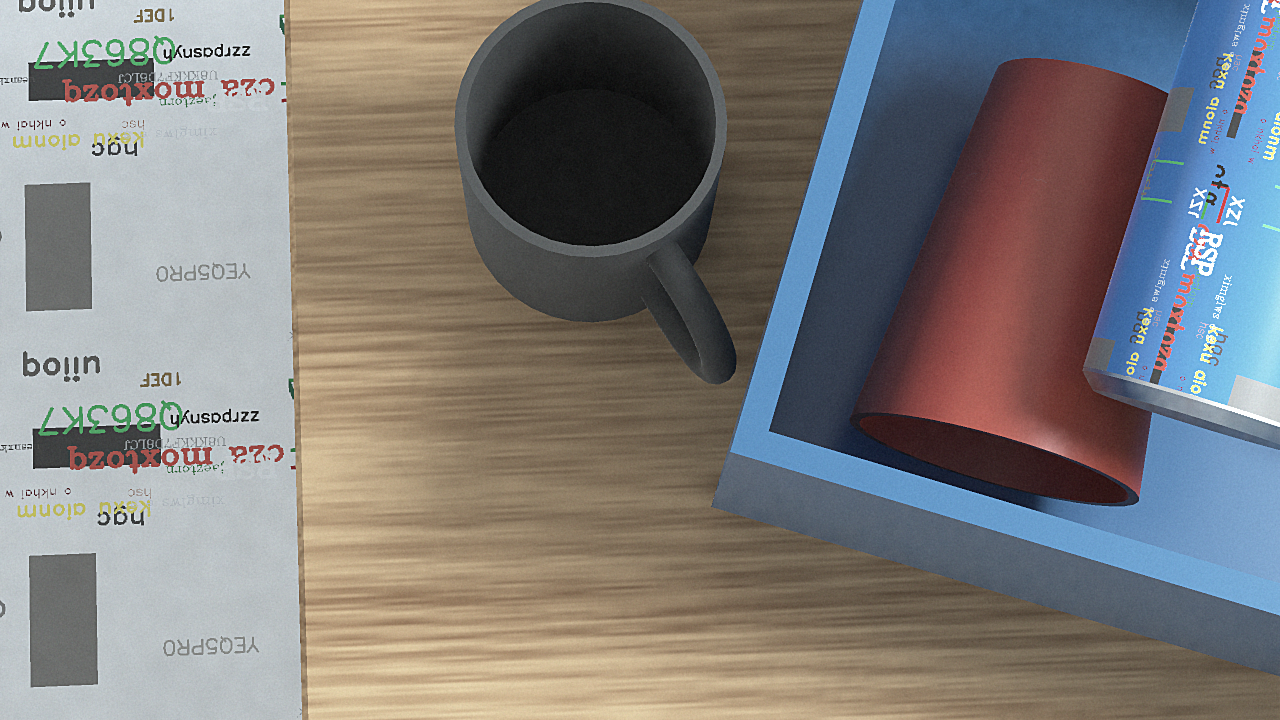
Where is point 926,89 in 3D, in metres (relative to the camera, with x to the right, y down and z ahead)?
(0.086, -0.081, 0.959)

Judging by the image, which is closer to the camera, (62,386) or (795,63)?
(795,63)

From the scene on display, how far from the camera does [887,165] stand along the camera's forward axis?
3.134ft

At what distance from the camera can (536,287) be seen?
912mm

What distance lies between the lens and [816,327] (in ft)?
3.11

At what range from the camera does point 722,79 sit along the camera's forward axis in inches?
37.86

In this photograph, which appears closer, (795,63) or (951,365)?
(951,365)

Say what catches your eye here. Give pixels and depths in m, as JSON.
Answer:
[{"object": "cup", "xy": [1022, 293], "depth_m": 0.870}]

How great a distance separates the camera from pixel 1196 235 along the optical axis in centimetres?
81.9

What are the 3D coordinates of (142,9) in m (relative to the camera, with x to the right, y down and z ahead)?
(-0.266, -0.188, 1.710)

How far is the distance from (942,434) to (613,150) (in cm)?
12.9

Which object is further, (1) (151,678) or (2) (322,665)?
(1) (151,678)

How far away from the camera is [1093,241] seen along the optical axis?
2.870ft

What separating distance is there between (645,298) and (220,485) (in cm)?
78.2

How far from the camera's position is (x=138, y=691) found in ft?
5.42

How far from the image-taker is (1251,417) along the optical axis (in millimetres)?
813

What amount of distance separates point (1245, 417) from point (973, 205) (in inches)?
4.42

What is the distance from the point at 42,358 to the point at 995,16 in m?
0.84
